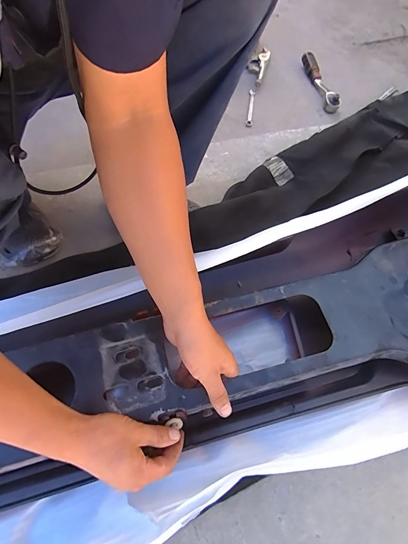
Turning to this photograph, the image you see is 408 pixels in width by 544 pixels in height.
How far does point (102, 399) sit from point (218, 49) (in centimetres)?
45.7

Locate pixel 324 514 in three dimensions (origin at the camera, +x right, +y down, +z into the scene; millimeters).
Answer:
(157, 317, 407)

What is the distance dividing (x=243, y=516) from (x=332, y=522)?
0.377 ft

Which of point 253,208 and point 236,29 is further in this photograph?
point 253,208

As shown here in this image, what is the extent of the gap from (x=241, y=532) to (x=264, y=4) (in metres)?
0.624

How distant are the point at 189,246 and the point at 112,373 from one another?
0.207 m

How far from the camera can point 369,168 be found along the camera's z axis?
694 mm

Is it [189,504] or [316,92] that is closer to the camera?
[189,504]

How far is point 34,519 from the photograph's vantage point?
1.279ft

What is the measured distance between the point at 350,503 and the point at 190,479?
0.216 m

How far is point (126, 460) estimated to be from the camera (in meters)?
0.321

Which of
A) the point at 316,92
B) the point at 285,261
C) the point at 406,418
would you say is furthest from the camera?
the point at 316,92

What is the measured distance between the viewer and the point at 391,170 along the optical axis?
693mm

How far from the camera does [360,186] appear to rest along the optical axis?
0.647 meters

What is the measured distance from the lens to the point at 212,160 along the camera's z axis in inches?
28.40

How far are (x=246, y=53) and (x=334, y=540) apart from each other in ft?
2.014

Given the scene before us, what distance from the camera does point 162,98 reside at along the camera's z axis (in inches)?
11.21

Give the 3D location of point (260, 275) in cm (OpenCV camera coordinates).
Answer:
(10.3, 0.7, 55.9)

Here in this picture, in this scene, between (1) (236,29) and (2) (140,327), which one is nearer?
(1) (236,29)

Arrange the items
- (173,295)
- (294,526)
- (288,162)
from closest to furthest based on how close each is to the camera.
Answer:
(173,295) → (294,526) → (288,162)

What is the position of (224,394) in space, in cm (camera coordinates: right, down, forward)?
(2.4, 14.4, 36.4)

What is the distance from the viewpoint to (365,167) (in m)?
0.695

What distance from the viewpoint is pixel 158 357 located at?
0.422 metres
